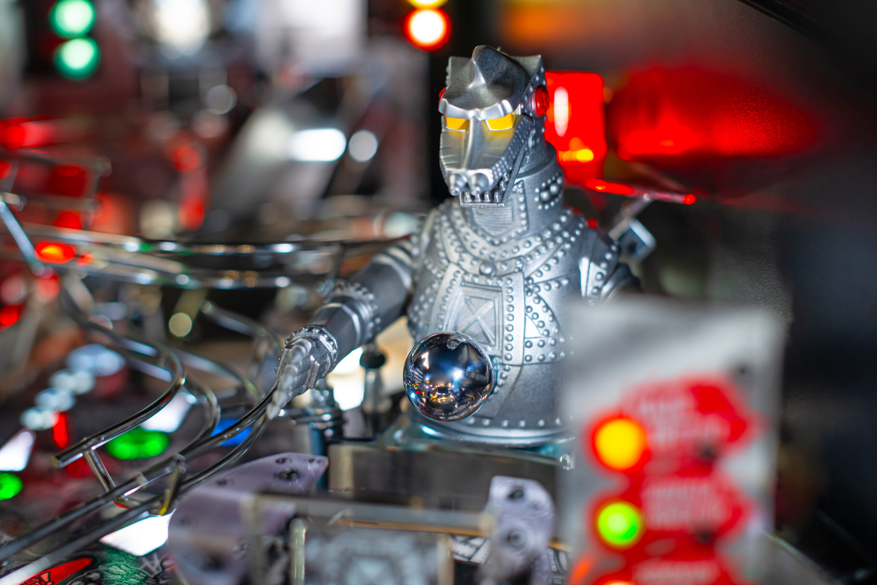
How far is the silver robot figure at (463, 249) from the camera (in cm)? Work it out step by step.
Endpoints: (488, 46), (271, 416)
Real size ~ 13.3 cm
Apparent size = sqrt((488 - 271)**2 + (416 - 46)**2) = 429 px
Focal length ~ 1220 px
Depth = focal length * real size / apparent size = 1220 * 13.3 / 429 = 37.8 cm
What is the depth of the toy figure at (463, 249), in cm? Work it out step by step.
Endpoints: (540, 57), (271, 417)
Real size ~ 13.9 cm
Apparent size = sqrt((540 - 271)**2 + (417 - 57)**2) = 449 px
Depth = focal length * real size / apparent size = 1220 * 13.9 / 449 = 37.8 cm
